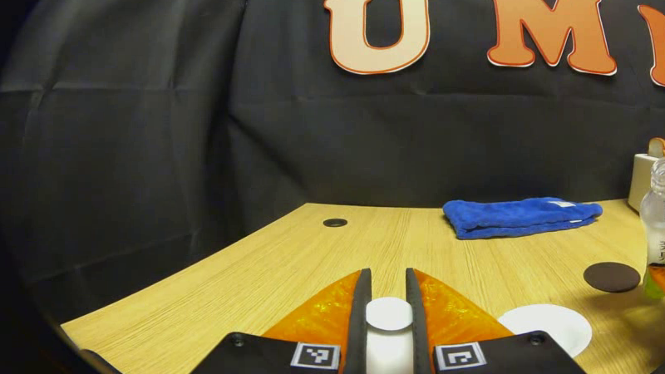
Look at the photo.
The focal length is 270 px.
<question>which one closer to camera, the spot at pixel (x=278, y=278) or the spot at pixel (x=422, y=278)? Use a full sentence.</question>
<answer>Of the spot at pixel (x=278, y=278) and the spot at pixel (x=422, y=278), the camera is closer to the spot at pixel (x=422, y=278).</answer>
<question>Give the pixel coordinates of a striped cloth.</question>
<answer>No striped cloth in view, so I can't say.</answer>
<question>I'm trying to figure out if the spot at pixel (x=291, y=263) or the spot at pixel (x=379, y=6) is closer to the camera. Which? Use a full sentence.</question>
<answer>Comparing the spot at pixel (x=291, y=263) and the spot at pixel (x=379, y=6), the smaller distance from the camera belongs to the spot at pixel (x=291, y=263).</answer>
